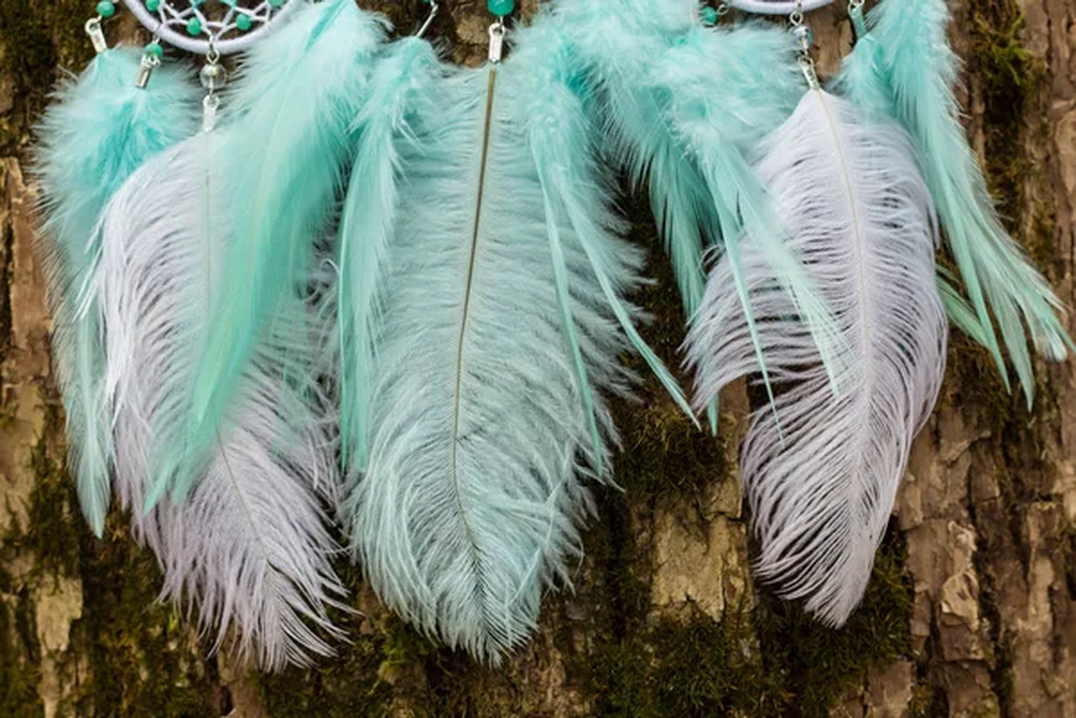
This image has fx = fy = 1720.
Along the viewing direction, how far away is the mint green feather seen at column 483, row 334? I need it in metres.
around 0.448 metres
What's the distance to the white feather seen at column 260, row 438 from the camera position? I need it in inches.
around 17.9 inches
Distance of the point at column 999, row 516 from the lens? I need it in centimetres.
around 47.0 centimetres
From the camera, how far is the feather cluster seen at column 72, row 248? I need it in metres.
around 0.470 metres
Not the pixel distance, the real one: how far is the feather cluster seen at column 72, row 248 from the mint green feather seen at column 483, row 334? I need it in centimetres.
around 11.7 centimetres
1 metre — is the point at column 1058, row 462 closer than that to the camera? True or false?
true
